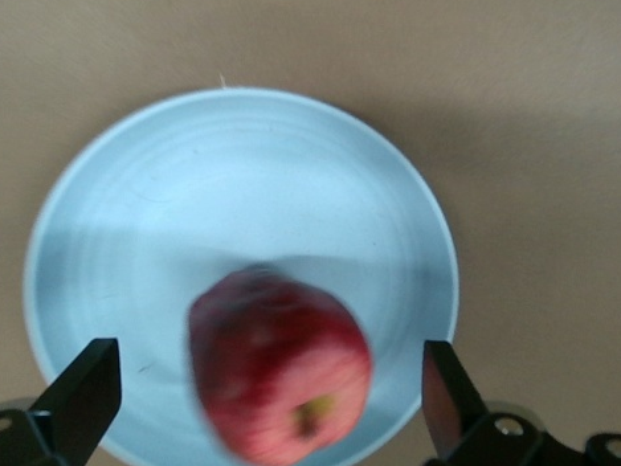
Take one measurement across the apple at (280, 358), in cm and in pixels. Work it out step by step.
Physical span ≈ 6.9 cm
Edge pixels: (199, 400), (354, 320)
Span in pixels = √((354 − 199)² + (400 − 320)²) = 174 px
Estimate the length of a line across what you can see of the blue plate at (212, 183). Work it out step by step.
Physical span ≈ 19.7 cm
Edge pixels: (24, 287), (457, 287)
Span in pixels = 457 − 24 = 433 px
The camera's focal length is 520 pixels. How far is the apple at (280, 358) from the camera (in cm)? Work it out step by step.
Distance = focal length × physical span ÷ span in pixels = 520 × 6.9 ÷ 174 = 20.6 cm
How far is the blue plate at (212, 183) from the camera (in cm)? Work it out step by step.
Distance = focal length × physical span ÷ span in pixels = 520 × 19.7 ÷ 433 = 23.7 cm
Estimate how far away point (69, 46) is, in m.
0.24
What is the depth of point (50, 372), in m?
0.23
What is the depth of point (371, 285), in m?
0.26
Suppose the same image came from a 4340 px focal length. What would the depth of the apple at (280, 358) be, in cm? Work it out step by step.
Distance = focal length × physical span ÷ span in pixels = 4340 × 6.9 ÷ 174 = 172.1 cm
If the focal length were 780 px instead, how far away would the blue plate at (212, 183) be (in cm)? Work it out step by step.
Distance = focal length × physical span ÷ span in pixels = 780 × 19.7 ÷ 433 = 35.5 cm
